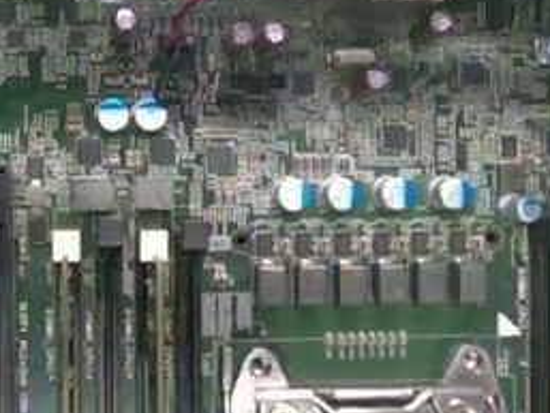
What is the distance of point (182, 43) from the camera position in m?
0.212

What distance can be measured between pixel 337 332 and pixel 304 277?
18mm

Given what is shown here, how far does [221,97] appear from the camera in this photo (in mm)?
218

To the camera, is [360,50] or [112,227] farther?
[360,50]

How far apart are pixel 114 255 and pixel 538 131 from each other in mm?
116

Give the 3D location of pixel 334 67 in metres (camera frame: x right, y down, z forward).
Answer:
(0.015, -0.036, 0.224)

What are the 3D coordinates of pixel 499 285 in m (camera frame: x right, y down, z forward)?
(0.058, 0.020, 0.237)

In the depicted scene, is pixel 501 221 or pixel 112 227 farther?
pixel 501 221

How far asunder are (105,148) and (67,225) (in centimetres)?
2.2

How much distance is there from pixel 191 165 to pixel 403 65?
0.202ft

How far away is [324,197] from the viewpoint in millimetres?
223

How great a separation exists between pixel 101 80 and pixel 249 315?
0.235ft

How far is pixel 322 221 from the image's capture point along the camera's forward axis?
22.6 centimetres

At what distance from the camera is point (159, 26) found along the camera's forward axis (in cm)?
21.3

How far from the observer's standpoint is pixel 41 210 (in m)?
0.210

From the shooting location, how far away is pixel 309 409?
0.226m

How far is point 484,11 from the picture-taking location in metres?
0.232

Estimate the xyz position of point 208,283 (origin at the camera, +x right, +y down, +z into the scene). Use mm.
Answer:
(-17, 20, 221)

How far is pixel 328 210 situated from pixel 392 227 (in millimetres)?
18

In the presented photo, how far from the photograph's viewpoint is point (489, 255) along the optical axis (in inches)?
9.30

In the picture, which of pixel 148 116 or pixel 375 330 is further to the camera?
pixel 375 330
